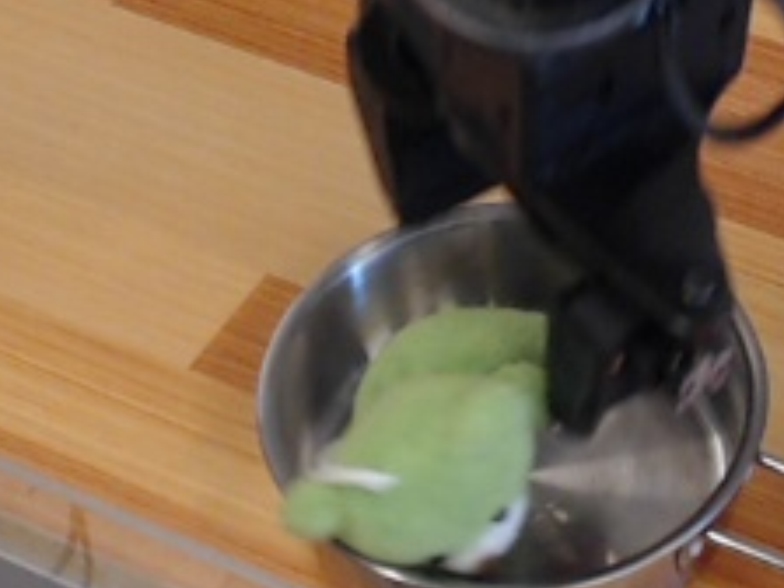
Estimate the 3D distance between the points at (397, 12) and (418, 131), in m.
0.03
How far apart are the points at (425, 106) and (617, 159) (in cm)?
5.7
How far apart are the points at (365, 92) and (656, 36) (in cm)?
7.6
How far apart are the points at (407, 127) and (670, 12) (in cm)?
8.1
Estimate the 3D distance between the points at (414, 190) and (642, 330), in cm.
8.1
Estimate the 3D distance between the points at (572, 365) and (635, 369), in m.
0.01
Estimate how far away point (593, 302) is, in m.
0.35
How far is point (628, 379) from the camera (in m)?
0.36
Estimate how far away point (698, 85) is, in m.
0.36
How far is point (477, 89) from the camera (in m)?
0.34
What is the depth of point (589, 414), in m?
0.38
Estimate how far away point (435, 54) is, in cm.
35.2
